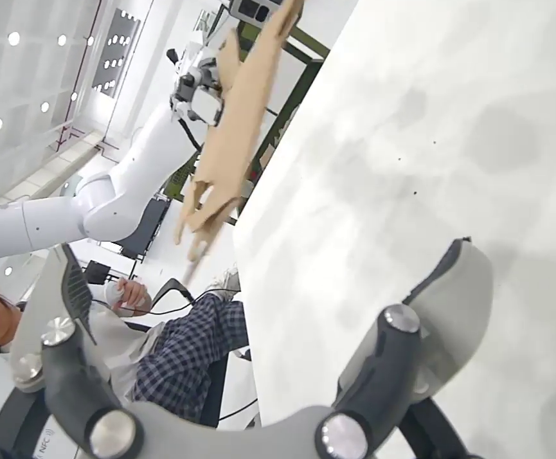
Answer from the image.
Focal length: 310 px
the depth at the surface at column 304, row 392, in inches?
The surface at column 304, row 392 sits about 13.6 in away.
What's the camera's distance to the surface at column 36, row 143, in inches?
That's 198.5 in.
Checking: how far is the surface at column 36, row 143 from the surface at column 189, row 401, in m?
Best guess: 6.423 m.
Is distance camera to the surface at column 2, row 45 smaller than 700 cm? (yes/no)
yes
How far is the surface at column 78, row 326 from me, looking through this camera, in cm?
It's roughly 7.6 cm from the lens.
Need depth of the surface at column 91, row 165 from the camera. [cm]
Close to 574.4 cm.
